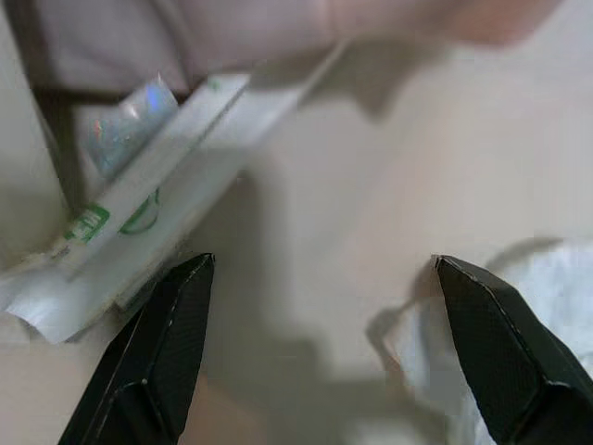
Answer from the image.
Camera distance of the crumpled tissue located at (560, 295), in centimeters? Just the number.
10.7
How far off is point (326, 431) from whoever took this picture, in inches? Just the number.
4.2
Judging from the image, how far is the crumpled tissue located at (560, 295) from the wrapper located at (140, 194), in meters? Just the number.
0.119
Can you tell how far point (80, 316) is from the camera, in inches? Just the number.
3.3
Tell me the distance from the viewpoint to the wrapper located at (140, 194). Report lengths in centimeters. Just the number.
9.6
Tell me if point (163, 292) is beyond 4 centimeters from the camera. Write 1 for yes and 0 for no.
1
